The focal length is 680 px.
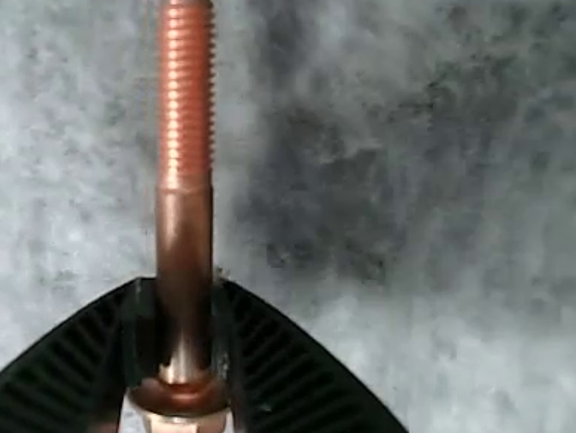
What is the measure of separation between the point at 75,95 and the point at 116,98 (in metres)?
0.014

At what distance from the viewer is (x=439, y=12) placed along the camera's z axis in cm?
11.0

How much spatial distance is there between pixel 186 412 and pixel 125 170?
61 mm

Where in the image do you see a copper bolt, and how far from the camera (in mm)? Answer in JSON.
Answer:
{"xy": [185, 182], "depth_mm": 112}

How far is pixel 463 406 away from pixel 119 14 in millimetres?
104

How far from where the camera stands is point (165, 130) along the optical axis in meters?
0.111

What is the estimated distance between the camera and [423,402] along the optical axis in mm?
135

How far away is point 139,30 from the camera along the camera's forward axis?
14.0 centimetres

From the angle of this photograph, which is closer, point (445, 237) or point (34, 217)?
point (445, 237)

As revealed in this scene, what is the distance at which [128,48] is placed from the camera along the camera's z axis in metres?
0.143

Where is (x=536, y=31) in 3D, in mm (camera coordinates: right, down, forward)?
(36, -27, 105)

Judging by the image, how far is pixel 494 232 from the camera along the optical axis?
0.384 feet

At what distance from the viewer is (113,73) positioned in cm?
14.7

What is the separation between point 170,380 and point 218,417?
11 millimetres

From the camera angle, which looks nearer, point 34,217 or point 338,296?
point 338,296

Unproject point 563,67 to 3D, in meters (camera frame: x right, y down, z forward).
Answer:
(0.040, -0.022, 0.104)

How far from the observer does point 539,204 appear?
0.112m

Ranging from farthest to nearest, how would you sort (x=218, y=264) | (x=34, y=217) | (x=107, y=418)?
(x=34, y=217), (x=218, y=264), (x=107, y=418)
